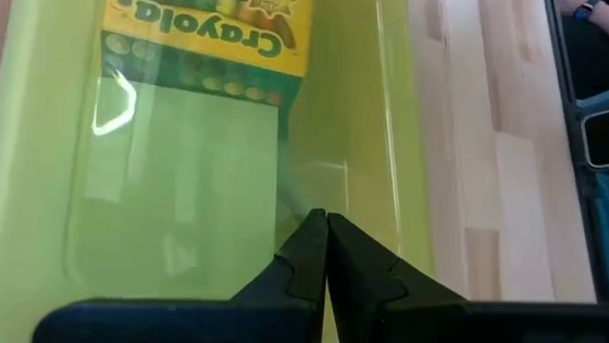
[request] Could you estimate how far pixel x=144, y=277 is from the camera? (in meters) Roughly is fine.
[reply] Approximately 0.13 meters
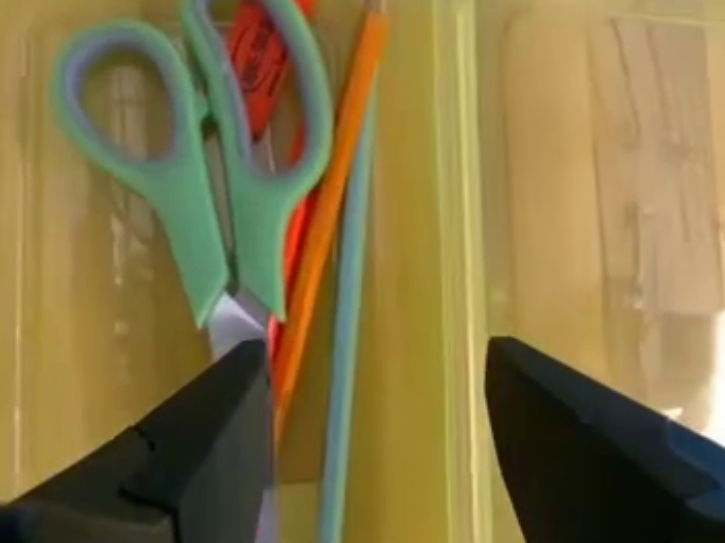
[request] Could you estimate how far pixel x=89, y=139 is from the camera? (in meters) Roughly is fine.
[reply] Approximately 0.18 meters
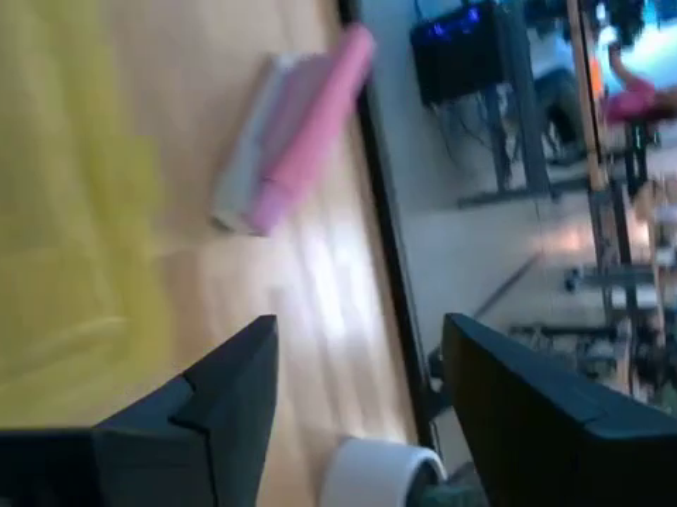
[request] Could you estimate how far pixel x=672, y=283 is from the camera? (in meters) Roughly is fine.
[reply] Approximately 3.38 meters
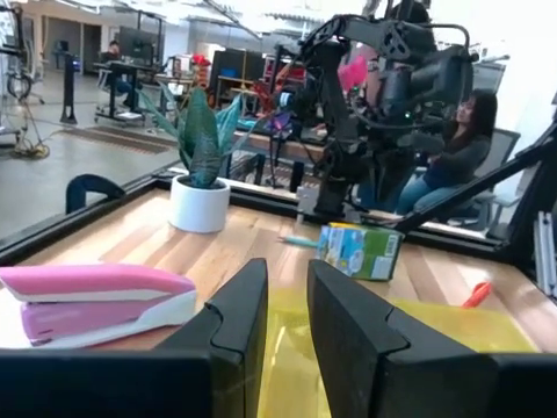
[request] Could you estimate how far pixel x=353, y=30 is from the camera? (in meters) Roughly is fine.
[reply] Approximately 0.63 meters
